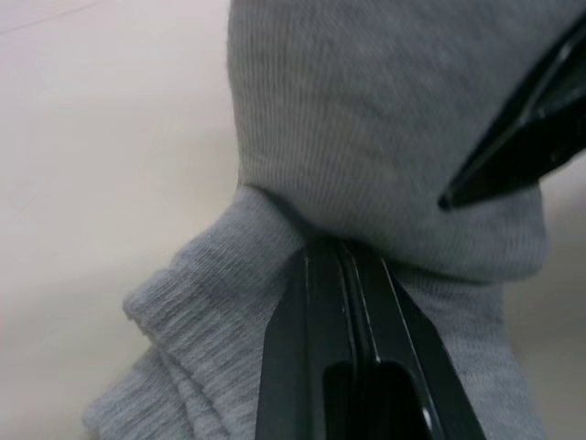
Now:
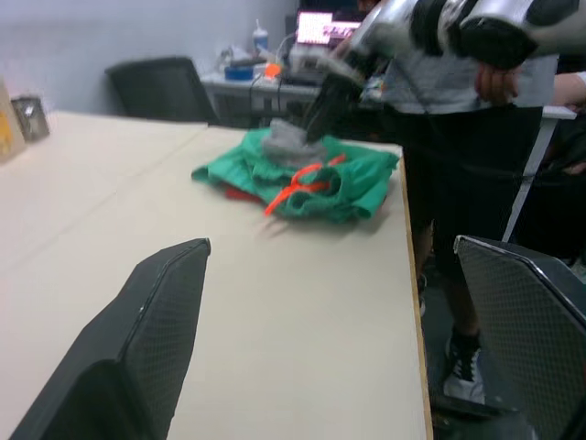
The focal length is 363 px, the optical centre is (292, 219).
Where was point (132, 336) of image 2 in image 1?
on the gripper
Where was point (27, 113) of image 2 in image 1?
out of view
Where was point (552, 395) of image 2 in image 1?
on the gripper
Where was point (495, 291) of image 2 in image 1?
on the gripper
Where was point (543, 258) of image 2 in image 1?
on the gripper
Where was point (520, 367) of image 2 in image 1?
on the gripper
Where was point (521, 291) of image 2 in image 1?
on the gripper
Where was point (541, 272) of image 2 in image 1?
on the gripper
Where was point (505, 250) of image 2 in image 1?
on the gripper
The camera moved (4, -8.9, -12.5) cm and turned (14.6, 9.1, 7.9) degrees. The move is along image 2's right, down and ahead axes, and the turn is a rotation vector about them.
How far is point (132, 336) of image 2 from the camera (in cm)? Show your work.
In image 1: it moves with the camera, so can't triangulate
Depth ≈ 5.8 cm
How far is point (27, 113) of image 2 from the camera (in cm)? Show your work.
In image 1: out of view, so can't triangulate
Depth ≈ 65.9 cm
